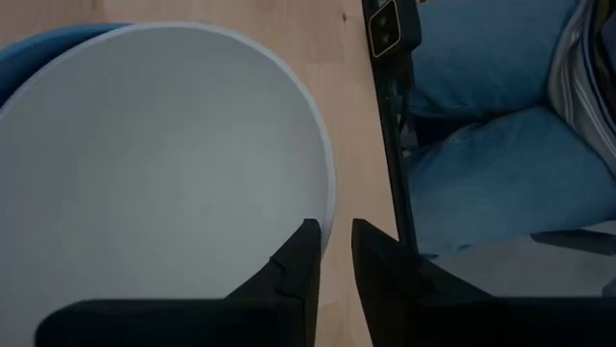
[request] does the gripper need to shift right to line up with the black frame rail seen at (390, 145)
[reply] yes
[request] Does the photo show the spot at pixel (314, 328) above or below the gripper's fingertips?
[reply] below
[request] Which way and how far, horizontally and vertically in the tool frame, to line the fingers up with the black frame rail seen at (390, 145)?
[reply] 7.3 cm to the right and 2.6 cm down
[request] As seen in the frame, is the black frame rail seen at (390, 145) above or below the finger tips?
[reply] above
